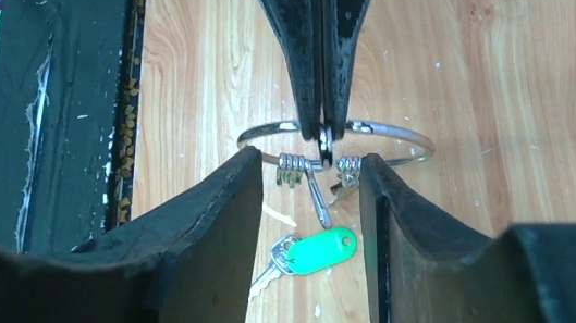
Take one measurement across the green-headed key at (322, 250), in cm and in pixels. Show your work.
Actual span ~ 4.8 cm
Edge pixels: (288, 262), (355, 239)
Apparent span = sqrt((355 - 288)**2 + (262 - 239)**2) = 71 px
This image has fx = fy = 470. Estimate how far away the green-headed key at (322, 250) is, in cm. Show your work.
Depth = focal length * actual span / apparent span = 470 * 4.8 / 71 = 31.8 cm
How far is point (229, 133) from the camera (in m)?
0.355
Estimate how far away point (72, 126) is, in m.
0.373
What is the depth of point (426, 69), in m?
0.351
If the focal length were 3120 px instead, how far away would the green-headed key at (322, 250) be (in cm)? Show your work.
Depth = focal length * actual span / apparent span = 3120 * 4.8 / 71 = 210.9 cm
